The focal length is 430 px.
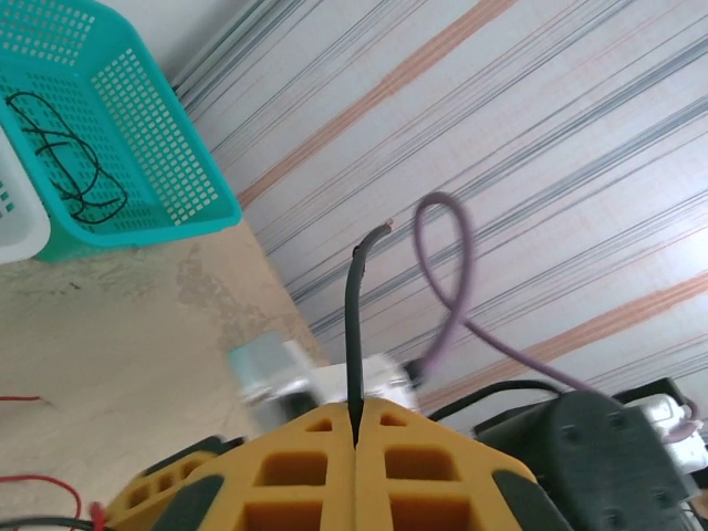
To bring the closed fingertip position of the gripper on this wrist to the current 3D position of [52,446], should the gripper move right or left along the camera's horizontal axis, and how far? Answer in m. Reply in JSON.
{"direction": "left", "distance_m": 0.260}

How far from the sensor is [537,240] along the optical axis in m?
0.703

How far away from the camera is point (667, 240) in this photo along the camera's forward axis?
64.2 cm

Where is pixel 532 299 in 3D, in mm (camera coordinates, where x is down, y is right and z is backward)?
(61, 308, -722)

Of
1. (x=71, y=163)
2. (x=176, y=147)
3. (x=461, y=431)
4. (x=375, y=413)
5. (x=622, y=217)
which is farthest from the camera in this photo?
(x=461, y=431)

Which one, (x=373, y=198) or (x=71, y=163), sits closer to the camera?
(x=71, y=163)

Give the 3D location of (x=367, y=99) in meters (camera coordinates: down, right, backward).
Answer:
(-0.287, 0.032, -0.754)

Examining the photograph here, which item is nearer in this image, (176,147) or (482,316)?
(176,147)

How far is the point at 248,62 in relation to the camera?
32.13 inches

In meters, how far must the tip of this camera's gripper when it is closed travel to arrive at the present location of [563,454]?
0.104

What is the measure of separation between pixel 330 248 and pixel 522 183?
0.358 metres

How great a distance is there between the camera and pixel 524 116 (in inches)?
26.65

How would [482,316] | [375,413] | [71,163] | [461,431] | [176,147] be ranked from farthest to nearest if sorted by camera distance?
[461,431] > [482,316] > [176,147] > [71,163] > [375,413]

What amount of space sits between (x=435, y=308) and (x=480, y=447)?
0.723 metres

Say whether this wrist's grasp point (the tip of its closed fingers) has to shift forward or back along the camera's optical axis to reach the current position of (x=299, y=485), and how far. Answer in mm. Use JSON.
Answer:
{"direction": "back", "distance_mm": 21}

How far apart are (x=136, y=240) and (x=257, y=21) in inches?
21.68

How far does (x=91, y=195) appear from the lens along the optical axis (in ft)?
1.758

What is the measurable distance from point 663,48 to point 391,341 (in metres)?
0.619

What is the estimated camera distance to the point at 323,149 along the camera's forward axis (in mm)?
798

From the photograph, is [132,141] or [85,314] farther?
[132,141]

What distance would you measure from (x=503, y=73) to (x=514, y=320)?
1.325 feet

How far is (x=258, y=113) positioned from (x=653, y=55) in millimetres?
648

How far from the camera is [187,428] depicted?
0.487 metres

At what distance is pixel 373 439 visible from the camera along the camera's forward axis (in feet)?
0.239

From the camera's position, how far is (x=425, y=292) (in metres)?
0.781

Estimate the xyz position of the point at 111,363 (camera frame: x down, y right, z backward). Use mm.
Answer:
(107, -252, -453)

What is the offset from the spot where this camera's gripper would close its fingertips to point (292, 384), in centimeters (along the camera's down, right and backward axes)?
(0.8, -2.0, -5.5)
